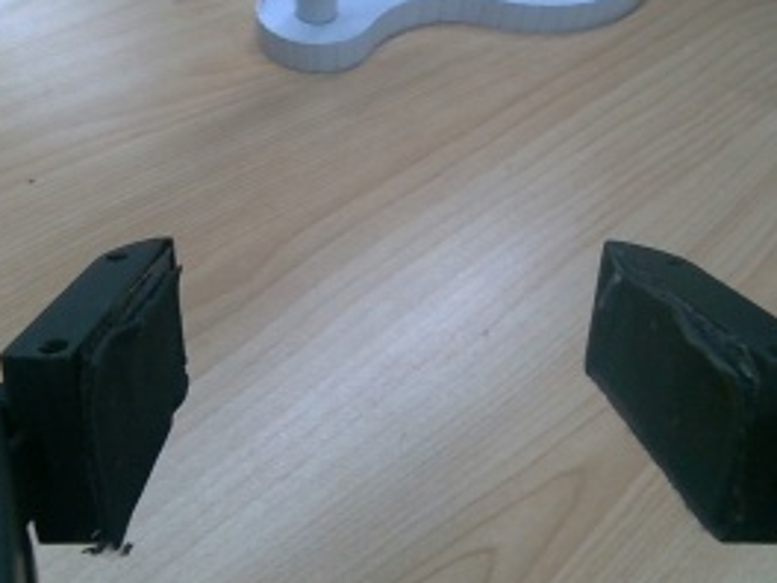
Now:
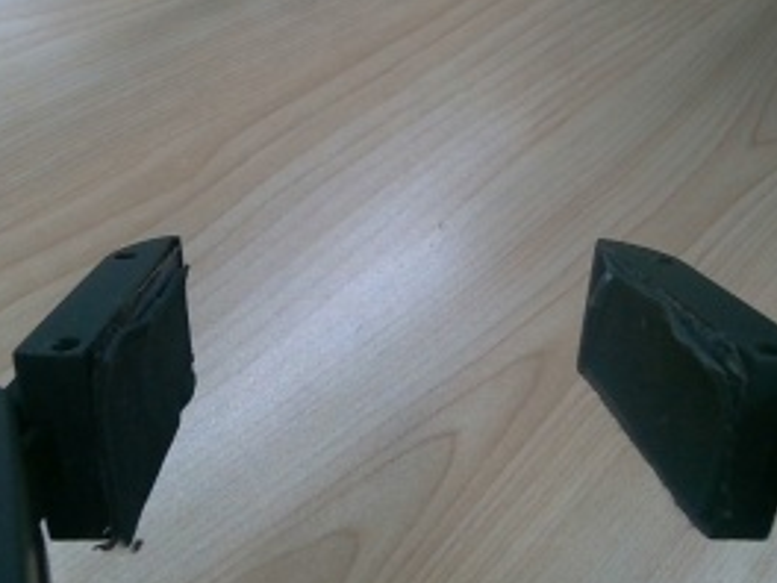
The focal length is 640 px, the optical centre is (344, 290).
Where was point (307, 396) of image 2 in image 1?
[351, 503]
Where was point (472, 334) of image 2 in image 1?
[513, 447]
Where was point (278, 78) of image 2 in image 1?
[334, 180]
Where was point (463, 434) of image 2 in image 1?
[502, 551]
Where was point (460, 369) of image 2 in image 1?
[501, 483]
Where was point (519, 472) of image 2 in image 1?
out of view
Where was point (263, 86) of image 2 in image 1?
[320, 189]
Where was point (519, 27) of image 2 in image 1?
[568, 131]
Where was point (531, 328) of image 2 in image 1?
[572, 443]
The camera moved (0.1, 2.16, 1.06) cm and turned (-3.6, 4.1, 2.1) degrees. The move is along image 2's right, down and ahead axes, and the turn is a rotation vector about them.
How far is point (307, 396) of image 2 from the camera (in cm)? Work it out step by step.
Same point in image 1: (351, 503)
Lens distortion: small
With the camera's turn undone = (351, 503) rotated by (3.6, -4.1, -2.1) degrees = (312, 460)
Disparity in y = 460 − 396 = 64 px
Pixels from centre = 460 − 290 = 170 px
Depth = (focal length × move down − pixels from centre × move ahead) ÷ disparity = (640 × 2.16 − 170 × 1.06) ÷ 64 = (1382.4 − 180.2) ÷ 64 = 1202.2 ÷ 64 = 18.8 cm
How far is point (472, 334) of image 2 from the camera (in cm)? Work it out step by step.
Same point in image 1: (513, 447)
Lens distortion: small
With the camera's turn undone = (513, 447) rotated by (3.6, -4.1, -2.1) degrees = (468, 398)
Disparity in y = 398 − 334 = 64 px
Pixels from centre = 398 − 290 = 108 px
Depth = (focal length × move down − pixels from centre × move ahead) ÷ disparity = (640 × 2.16 − 108 × 1.06) ÷ 64 = (1382.4 − 114.48) ÷ 64 = 1267.92 ÷ 64 = 19.8 cm
